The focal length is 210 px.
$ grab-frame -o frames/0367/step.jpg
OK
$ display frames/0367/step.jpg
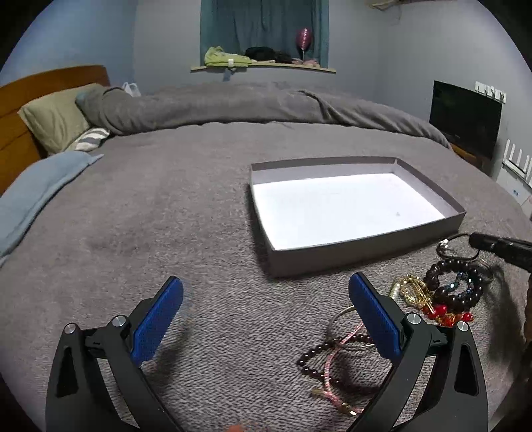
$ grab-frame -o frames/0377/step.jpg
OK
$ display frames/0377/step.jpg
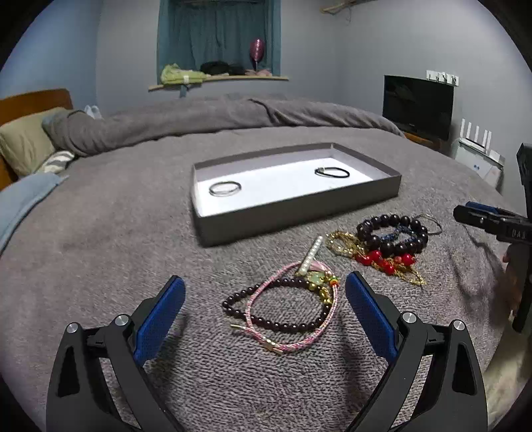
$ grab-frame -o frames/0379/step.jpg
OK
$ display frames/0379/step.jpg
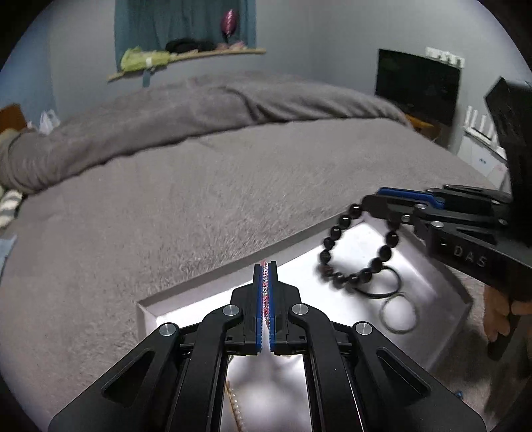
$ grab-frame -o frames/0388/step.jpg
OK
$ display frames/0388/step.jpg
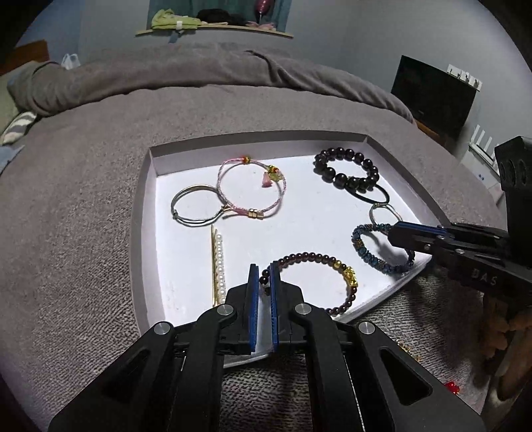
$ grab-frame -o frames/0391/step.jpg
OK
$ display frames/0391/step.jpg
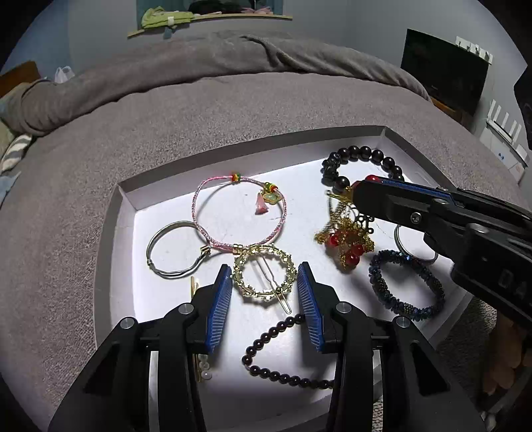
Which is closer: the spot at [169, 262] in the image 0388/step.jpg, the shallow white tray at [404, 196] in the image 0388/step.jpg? the spot at [169, 262] in the image 0388/step.jpg
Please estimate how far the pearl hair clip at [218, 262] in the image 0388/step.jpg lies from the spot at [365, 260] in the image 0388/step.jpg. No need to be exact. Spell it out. twelve centimetres
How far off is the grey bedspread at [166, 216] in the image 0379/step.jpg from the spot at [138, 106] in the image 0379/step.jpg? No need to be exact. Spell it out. sixty-four centimetres
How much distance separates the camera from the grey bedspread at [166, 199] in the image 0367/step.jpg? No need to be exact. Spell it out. twenty-nine centimetres
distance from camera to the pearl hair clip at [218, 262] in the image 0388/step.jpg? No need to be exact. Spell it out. fourteen centimetres
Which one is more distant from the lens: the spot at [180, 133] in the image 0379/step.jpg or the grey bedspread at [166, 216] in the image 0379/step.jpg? the spot at [180, 133] in the image 0379/step.jpg
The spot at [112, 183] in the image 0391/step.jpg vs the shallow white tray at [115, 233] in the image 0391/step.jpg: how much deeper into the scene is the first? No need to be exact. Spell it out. six centimetres
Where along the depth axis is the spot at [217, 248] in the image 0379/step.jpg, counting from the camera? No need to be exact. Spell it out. twenty-four centimetres
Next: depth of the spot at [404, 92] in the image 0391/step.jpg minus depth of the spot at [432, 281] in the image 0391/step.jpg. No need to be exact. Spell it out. thirty-nine centimetres
